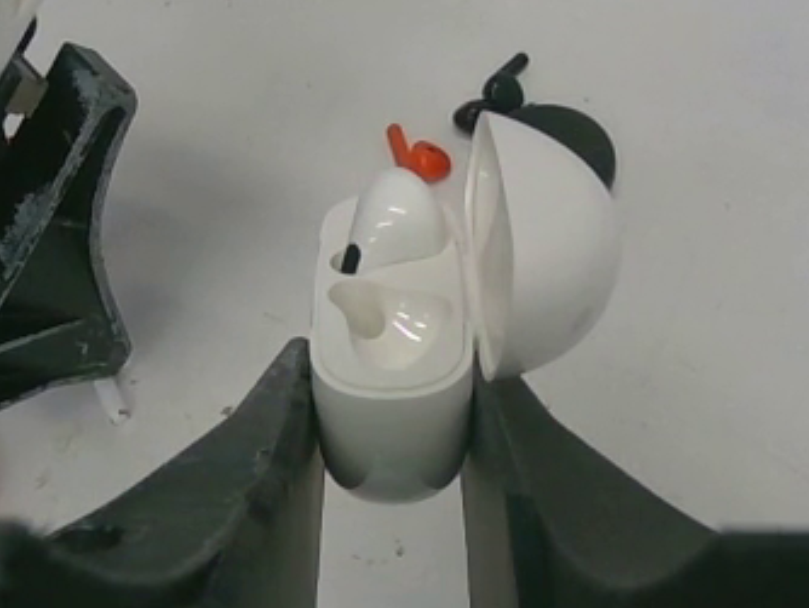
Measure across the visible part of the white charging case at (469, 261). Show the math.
Real span ≈ 4.6 cm
Endpoints: (320, 421), (571, 152)
Span in pixels = √((571 − 320)² + (421 − 152)²) = 368 px
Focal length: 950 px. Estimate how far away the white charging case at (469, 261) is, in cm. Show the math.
Distance from the camera = focal length × real span ÷ span in pixels = 950 × 4.6 ÷ 368 = 11.9 cm
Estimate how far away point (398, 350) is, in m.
0.116
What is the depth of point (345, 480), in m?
0.122
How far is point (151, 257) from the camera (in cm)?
33.9
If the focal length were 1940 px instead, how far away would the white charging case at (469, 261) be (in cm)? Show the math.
Distance from the camera = focal length × real span ÷ span in pixels = 1940 × 4.6 ÷ 368 = 24.2 cm
